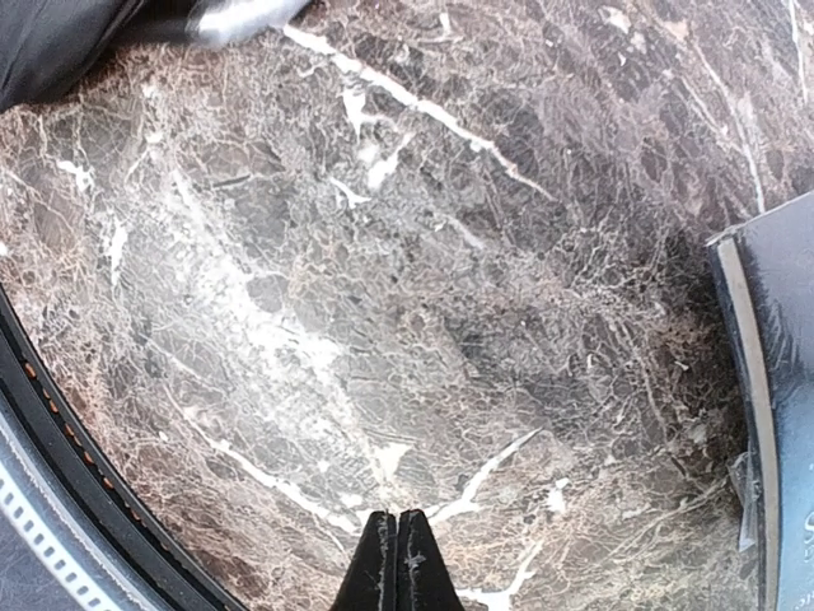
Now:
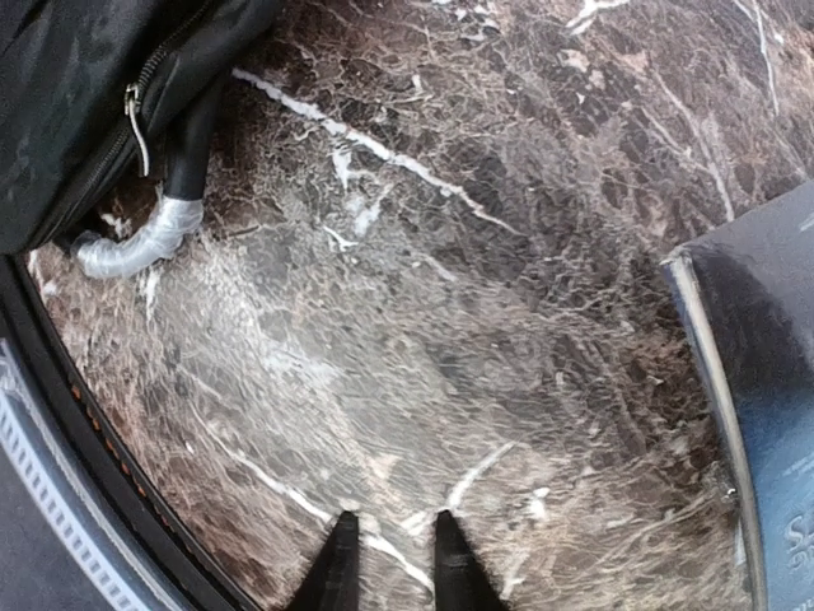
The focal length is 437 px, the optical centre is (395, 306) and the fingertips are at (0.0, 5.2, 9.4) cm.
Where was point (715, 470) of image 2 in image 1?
[739, 462]
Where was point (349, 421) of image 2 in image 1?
[353, 407]
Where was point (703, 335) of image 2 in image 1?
[746, 323]
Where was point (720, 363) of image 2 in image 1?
[760, 354]
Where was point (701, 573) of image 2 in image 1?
[704, 561]
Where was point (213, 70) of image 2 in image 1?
out of view
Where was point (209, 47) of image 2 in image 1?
out of view
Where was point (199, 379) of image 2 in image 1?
[173, 356]
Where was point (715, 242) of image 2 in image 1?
[765, 228]
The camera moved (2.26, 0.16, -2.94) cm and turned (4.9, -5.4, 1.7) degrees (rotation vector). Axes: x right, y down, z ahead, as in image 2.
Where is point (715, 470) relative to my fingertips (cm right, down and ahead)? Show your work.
Match in image 1: (739, 462)
Lens distortion: too large to triangulate
Depth by eye ≈ 17.9 cm
Right of the camera ≈ 17.2 cm
Down from the camera ≈ 8.8 cm
Offset = (right, down, depth) - fingertips = (17.2, 8.8, 17.9) - (0.0, 5.2, 9.4) = (17.2, 3.6, 8.5) cm
Between the fingers? no
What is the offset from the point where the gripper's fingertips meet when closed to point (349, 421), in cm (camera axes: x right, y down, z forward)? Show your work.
Match in image 1: (353, 407)
Lens distortion: small
With the camera's turn undone = (353, 407) rotated by (-4.9, 5.4, -1.7) degrees = (397, 447)
Disparity in x = 397 - 349 = 48 px
Pixels from centre = 397 - 395 = 2 px
Depth = (focal length * move right - pixels from centre * move ahead) / disparity = (437 * 2.26 - 2 * (-2.94)) / 48 = (987.62 - (-5.88)) / 48 = 993.5 / 48 = 20.7 cm
Right of the camera ≈ -2.3 cm
Down from the camera ≈ 5.6 cm
Offset = (right, down, depth) - fingertips = (-2.3, 5.6, 20.7) - (0.0, 5.2, 9.4) = (-2.3, 0.4, 11.3) cm
Between the fingers? no
